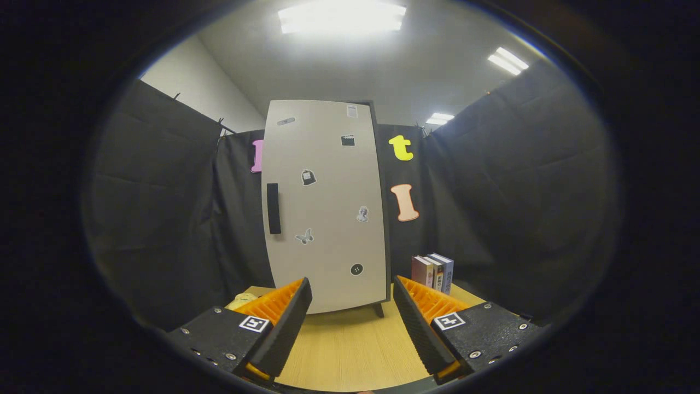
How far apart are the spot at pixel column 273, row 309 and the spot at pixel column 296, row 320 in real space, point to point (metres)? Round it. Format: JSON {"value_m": 0.02}
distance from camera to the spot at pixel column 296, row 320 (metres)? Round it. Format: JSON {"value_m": 0.09}
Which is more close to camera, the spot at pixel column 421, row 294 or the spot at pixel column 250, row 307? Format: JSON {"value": "spot at pixel column 250, row 307"}
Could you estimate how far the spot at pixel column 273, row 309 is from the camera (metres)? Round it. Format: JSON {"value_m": 0.08}
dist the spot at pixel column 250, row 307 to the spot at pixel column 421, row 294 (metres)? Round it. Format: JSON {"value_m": 0.11}
